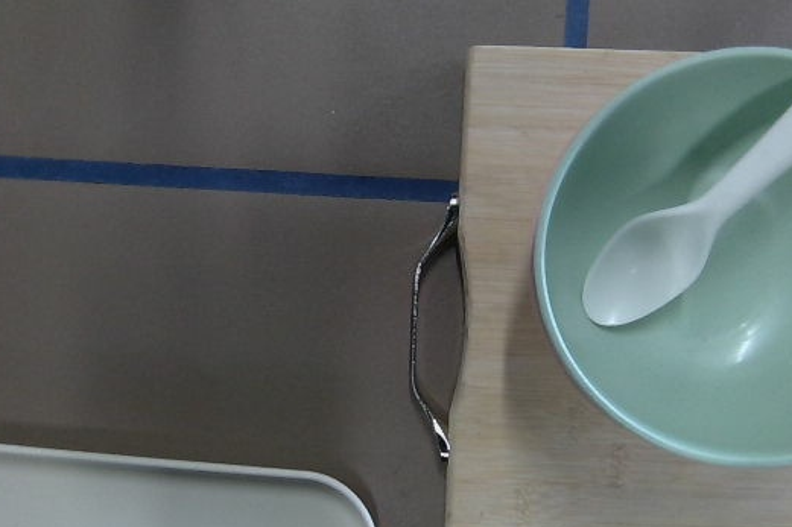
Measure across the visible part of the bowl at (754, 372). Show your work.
Physical size ≈ 13.3 cm
Edges: (707, 53), (707, 460)
Size in the image = 460 - 53 = 407 px
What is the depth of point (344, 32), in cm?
31.4
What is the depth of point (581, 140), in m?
0.231
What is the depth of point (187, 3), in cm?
31.5
